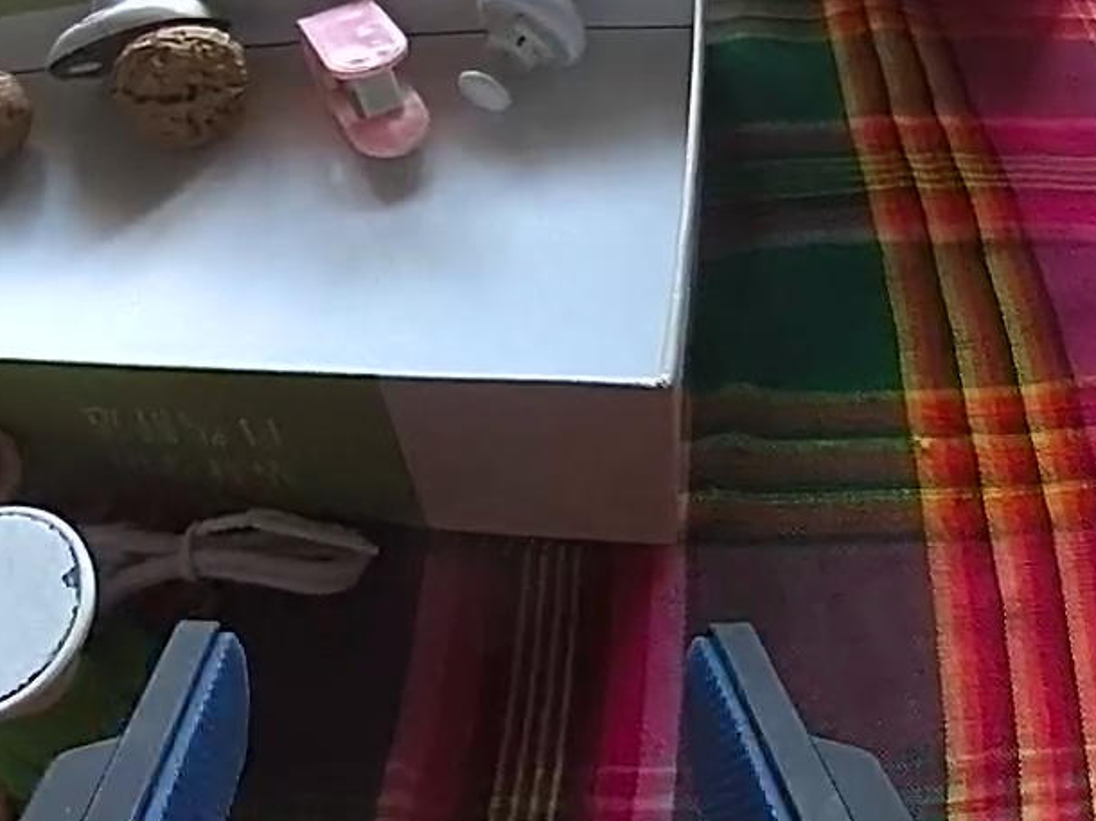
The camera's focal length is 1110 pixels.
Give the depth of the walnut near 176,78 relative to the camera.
From the lens, the walnut near 176,78 is about 23.3 cm away.
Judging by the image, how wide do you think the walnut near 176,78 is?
Width-wise, the walnut near 176,78 comes in at 3.1 cm.
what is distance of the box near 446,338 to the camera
The camera is separated from the box near 446,338 by 19.7 cm.
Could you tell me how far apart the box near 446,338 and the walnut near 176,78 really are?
As the crow flies, the box near 446,338 to the walnut near 176,78 is 9.1 cm.
